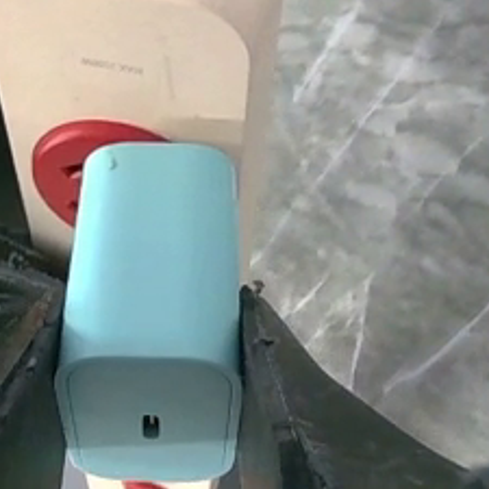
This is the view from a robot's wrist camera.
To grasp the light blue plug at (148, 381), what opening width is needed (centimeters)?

2.5 centimeters

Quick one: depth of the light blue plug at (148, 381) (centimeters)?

12.3 centimeters

